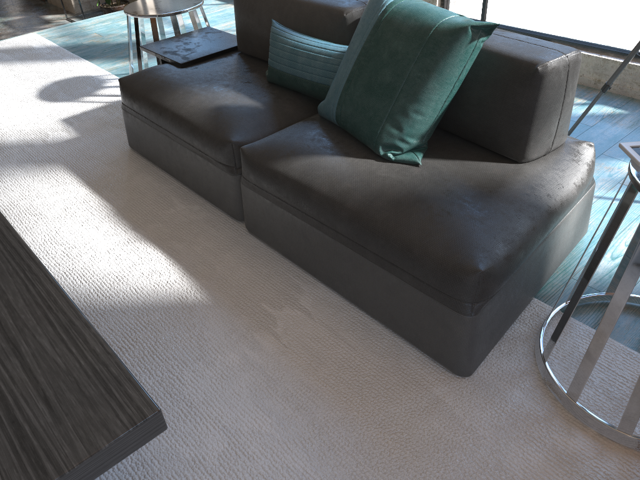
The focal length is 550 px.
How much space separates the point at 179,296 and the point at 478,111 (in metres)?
1.14

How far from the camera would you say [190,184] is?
237cm

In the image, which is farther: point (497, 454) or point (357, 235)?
point (357, 235)

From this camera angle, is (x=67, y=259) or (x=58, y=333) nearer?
(x=58, y=333)

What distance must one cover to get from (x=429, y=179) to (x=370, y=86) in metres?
0.36

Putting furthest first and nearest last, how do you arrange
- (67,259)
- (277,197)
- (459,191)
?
(67,259) > (277,197) > (459,191)

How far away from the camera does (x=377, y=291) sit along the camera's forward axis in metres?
1.64

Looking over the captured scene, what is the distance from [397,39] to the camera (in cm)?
169

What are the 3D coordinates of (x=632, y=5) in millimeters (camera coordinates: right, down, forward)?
(1569, -1177, 2780)

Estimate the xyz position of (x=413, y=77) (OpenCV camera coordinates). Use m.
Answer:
(0.28, -0.48, 1.65)

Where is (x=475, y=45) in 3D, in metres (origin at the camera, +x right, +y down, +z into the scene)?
(0.45, -0.56, 1.61)

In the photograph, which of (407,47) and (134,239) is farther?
(134,239)

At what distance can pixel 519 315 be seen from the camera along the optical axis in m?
1.70

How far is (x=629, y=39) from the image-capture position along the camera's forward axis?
2.86m

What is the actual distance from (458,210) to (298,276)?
63 centimetres

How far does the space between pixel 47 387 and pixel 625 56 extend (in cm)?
304

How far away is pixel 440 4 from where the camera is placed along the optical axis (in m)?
3.59

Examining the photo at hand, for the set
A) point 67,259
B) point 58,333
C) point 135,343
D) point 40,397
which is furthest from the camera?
point 67,259

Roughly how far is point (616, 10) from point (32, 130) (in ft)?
10.3

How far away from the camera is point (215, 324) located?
5.69 ft

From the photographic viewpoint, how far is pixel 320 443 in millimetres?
1387

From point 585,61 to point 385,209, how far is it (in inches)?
82.7

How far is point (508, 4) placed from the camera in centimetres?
327
